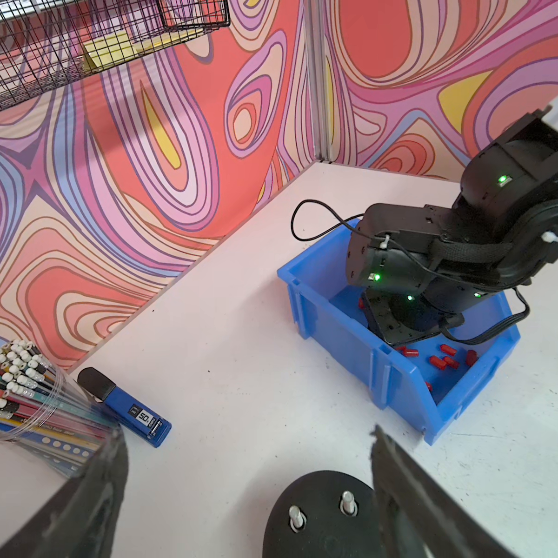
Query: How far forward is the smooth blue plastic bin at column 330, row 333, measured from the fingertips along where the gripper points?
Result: 27.5 centimeters
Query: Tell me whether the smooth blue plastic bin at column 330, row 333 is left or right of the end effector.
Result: right
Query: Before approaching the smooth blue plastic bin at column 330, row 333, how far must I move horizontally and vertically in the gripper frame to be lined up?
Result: 11.3 centimeters right, 16.6 centimeters down
